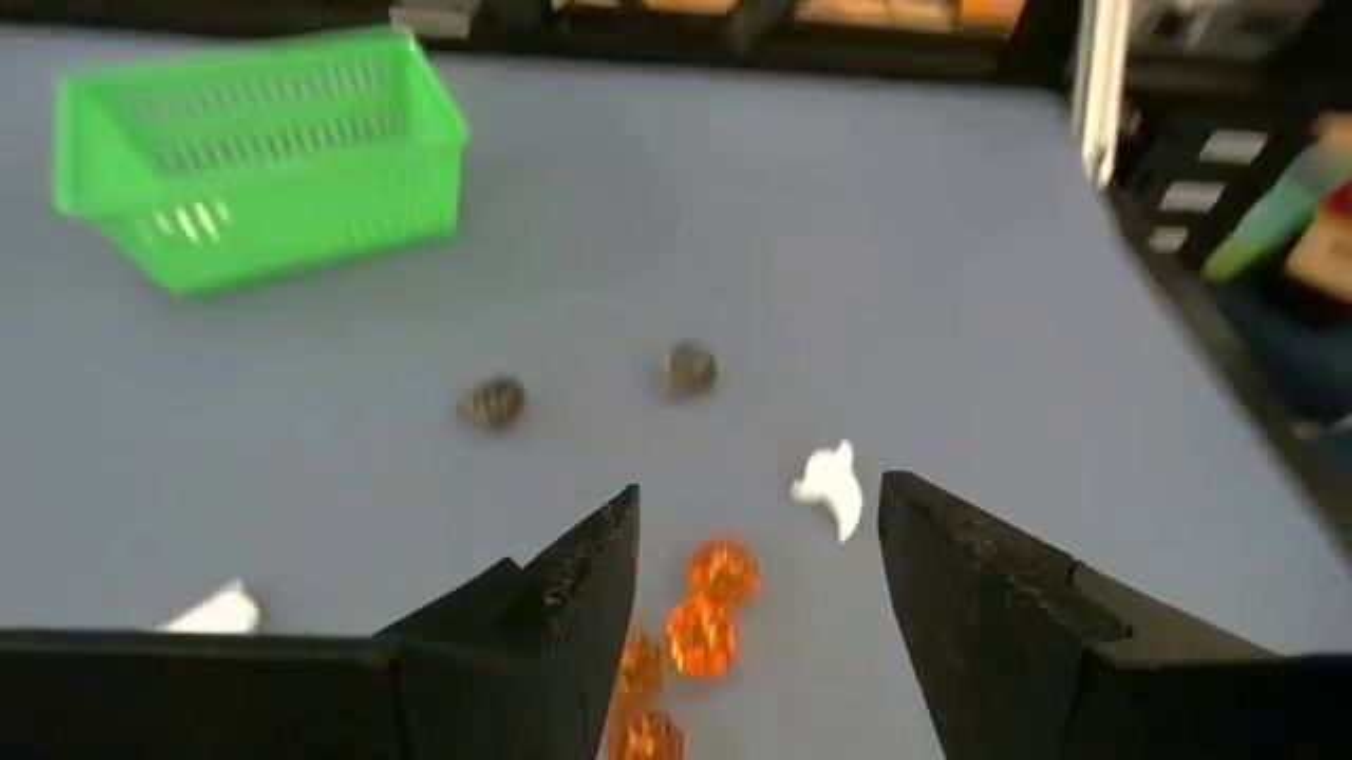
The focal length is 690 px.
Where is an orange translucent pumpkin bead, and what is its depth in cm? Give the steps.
Pixel: (702, 630)
Endpoints: (703, 598), (703, 676)
Size in pixels = 676 - 598 = 78 px
Physical size ≈ 2.4 cm
Depth = focal length × physical size / size in pixels = 690 × 2.4 / 78 = 21.2 cm
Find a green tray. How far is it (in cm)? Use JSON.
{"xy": [203, 201], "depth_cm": 27.4}
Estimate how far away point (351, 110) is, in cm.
36.0
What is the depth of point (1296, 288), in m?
0.87
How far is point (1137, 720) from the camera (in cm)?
5.2
